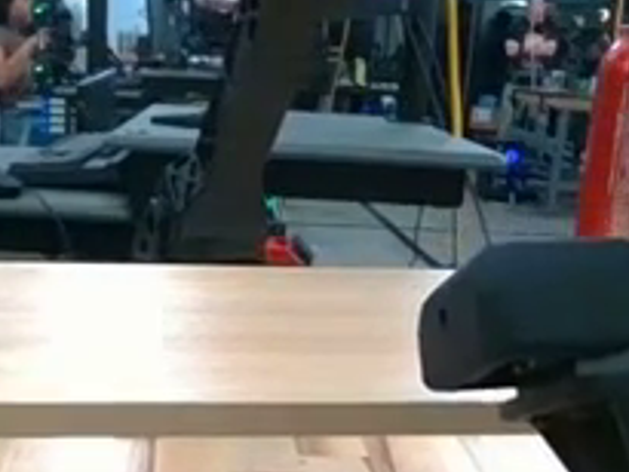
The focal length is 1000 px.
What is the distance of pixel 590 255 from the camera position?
9.33 inches

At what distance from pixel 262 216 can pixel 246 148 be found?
6.4cm

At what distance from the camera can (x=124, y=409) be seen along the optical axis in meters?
0.30

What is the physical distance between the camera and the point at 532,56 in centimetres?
435.0

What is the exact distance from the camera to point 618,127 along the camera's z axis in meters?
0.42

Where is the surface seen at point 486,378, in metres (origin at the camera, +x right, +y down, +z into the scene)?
(0.040, 0.034, 0.241)

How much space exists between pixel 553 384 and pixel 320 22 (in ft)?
1.23

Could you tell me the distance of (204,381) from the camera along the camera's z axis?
327 millimetres

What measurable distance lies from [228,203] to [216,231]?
2.5 cm

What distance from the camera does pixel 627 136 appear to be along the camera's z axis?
421 mm

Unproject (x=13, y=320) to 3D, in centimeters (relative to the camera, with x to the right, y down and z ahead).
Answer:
(-11.8, 3.3, 37.8)

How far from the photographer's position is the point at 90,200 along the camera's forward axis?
43.95 inches

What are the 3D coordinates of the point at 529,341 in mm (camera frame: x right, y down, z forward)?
(47, 24, 225)

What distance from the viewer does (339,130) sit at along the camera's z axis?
1320 millimetres

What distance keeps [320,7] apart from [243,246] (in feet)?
0.65

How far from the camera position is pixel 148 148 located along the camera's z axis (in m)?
1.14
